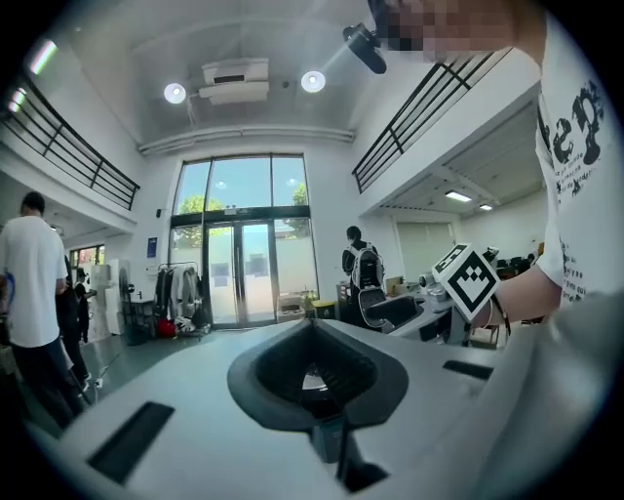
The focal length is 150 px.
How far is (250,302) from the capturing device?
10.531ft

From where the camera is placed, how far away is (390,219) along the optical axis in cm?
422.6

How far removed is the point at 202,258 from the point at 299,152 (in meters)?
4.093

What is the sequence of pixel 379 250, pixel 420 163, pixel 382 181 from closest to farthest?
pixel 420 163
pixel 382 181
pixel 379 250

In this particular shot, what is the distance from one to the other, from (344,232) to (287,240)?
1.505 meters

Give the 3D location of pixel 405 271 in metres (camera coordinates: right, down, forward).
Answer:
(2.866, 0.732, 4.053)

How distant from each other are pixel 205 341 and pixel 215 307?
2.821 feet

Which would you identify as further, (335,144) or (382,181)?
(335,144)

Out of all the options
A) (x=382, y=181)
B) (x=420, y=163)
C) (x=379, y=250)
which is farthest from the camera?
(x=379, y=250)

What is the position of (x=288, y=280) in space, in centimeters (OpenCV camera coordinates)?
(-56.4, 79.0, 348.9)

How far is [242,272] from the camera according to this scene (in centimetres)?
326.5

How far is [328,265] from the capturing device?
358.0 cm

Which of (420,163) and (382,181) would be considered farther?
(382,181)

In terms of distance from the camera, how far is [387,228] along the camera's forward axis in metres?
4.145

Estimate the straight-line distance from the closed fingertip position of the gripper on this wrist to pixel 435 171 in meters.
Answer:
3.127

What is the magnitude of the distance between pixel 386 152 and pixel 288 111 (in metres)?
3.197

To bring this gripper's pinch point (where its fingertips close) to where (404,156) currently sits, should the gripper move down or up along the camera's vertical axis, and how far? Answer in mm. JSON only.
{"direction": "up", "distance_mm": 1711}

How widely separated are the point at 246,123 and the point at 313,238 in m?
3.820

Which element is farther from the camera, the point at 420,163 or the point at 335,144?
the point at 335,144

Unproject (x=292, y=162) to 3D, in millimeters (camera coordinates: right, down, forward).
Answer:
(-594, -2617, 4131)

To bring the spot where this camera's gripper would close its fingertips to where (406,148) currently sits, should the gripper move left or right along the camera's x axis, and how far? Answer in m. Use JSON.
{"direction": "right", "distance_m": 1.800}

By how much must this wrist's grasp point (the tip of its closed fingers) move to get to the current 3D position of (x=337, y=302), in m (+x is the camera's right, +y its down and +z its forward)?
(0.542, 1.078, 2.841)

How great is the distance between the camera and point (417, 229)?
4498 millimetres

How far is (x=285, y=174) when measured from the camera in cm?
399.9

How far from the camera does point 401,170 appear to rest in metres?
2.308

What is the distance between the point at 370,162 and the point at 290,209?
2.437 m

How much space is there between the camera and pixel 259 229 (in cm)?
354.3
